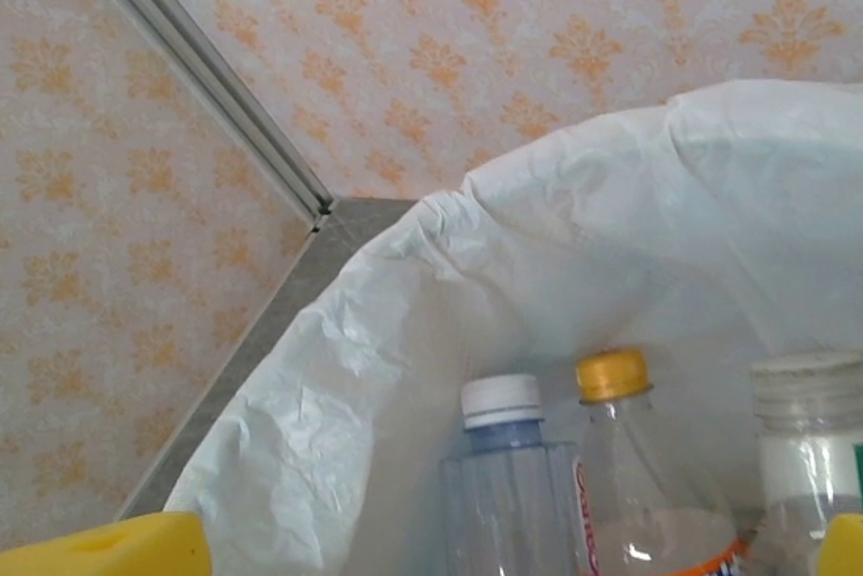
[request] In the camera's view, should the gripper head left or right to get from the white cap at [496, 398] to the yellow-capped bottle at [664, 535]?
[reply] right
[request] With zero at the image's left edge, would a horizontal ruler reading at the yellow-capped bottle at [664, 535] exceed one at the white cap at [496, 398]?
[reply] yes
